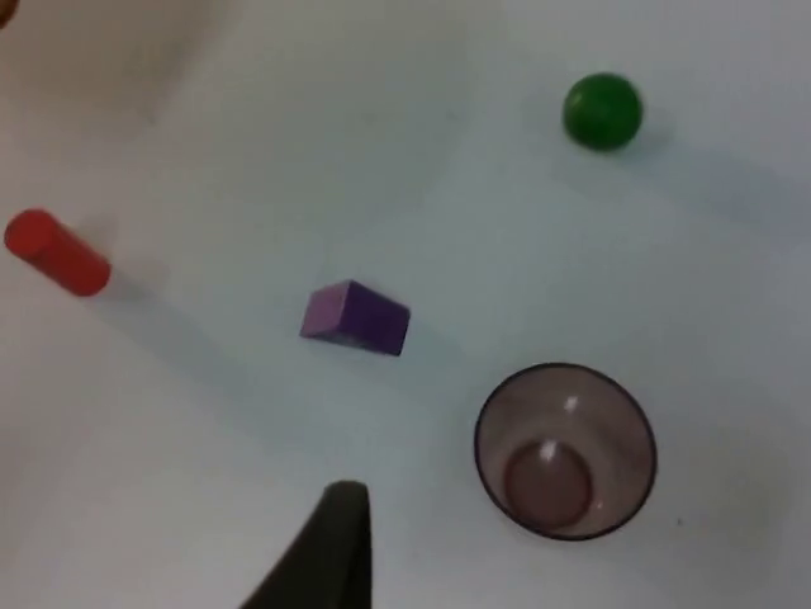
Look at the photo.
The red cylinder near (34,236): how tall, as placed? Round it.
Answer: It's 2 inches tall.
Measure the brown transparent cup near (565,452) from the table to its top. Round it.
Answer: I'd say 4 inches.
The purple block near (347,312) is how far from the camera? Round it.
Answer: Close to 16 inches.
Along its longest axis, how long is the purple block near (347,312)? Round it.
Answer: About 2 inches.
